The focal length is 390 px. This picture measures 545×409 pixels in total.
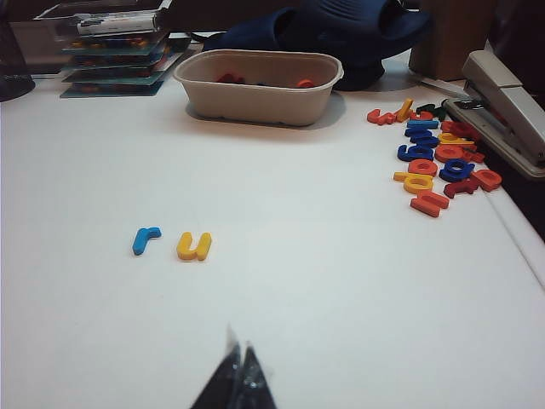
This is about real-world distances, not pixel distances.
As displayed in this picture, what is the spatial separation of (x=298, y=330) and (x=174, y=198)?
0.17 m

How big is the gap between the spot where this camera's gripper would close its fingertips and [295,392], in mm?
124

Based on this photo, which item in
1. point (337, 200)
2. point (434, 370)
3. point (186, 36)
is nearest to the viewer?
point (434, 370)

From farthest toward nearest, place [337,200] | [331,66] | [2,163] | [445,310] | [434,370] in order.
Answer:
[331,66]
[2,163]
[337,200]
[445,310]
[434,370]

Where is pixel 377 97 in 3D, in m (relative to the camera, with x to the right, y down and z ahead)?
(0.125, -0.132, 0.485)

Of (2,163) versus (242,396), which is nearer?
(242,396)

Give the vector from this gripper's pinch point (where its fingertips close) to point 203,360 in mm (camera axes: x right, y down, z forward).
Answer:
(-33, 51, 123)

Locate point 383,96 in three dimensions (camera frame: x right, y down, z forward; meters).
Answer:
(0.133, -0.134, 0.486)

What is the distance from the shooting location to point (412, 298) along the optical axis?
9.67 inches

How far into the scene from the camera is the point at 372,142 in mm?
401

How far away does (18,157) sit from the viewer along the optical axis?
0.40 meters

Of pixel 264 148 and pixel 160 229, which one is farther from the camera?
pixel 264 148

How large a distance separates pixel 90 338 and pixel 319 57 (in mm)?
381

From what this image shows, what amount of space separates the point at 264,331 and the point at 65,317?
0.13 meters

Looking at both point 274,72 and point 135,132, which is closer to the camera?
point 135,132

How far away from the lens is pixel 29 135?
1.440ft

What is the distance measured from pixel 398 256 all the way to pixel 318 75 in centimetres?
27.8

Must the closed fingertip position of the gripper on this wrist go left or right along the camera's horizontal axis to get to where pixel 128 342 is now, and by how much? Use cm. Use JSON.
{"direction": "left", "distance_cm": 7.9}

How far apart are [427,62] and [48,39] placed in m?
0.61

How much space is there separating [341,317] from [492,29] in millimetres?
501

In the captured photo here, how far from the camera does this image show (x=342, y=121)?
44.1 cm

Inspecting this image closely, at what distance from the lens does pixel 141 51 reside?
0.53m

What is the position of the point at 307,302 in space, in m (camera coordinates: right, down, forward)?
(0.019, 0.063, 0.247)

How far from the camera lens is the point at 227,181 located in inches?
13.99

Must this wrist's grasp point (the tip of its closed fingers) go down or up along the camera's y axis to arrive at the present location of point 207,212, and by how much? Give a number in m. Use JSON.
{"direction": "up", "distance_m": 0.030}

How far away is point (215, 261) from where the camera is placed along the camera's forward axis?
10.92 inches

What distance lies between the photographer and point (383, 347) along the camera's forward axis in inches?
8.67
